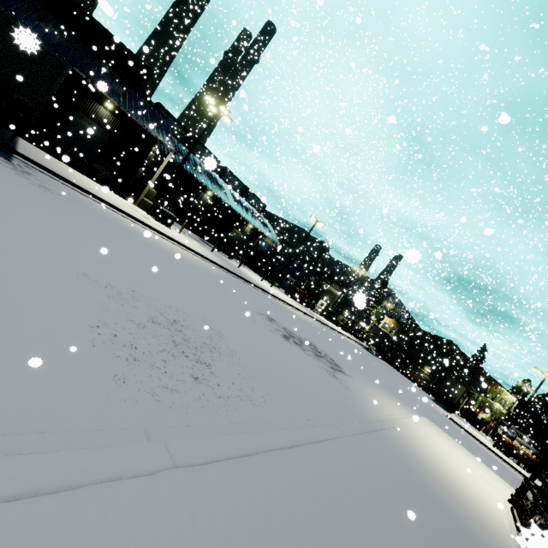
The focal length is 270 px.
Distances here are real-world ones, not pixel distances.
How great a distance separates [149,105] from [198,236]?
14221mm

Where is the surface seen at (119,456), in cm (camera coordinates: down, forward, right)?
(178, 267, -151)

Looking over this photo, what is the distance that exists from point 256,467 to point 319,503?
111cm

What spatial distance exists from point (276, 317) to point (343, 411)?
30.2ft

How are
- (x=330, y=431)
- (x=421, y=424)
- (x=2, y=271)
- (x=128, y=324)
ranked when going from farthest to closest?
(x=421, y=424)
(x=330, y=431)
(x=128, y=324)
(x=2, y=271)

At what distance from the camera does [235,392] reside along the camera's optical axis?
5.85 metres

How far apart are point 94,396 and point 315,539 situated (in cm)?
325

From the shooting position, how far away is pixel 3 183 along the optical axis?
27.2 ft

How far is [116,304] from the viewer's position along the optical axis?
6.00 metres

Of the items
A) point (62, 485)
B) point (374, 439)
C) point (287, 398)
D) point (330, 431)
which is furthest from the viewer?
point (374, 439)

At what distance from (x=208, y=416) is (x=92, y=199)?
1431 cm

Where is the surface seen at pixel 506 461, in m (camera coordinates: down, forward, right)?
(17.69, 25.91, 21.98)

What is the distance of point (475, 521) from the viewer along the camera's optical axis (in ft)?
23.6

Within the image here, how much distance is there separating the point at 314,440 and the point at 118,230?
37.2ft

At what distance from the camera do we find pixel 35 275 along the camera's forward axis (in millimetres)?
5074

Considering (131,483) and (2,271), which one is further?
(2,271)

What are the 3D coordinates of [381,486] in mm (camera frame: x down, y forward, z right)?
(4344, 5594, 2194)

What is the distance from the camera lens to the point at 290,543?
3.06 meters

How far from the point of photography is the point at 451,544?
5.32 m

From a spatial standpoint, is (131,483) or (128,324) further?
(128,324)

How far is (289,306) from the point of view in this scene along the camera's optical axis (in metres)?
29.1

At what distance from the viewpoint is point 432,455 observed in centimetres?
1040

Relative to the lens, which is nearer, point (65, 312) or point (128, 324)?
point (65, 312)
